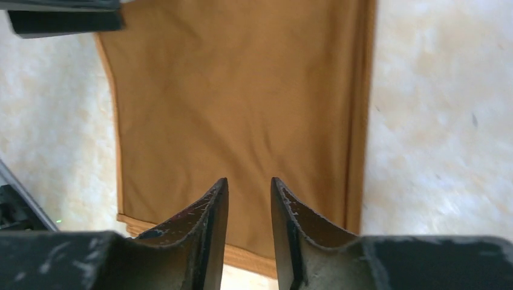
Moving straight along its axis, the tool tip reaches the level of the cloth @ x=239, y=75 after 3.9 in.
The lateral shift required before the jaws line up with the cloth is 0.4 in left.
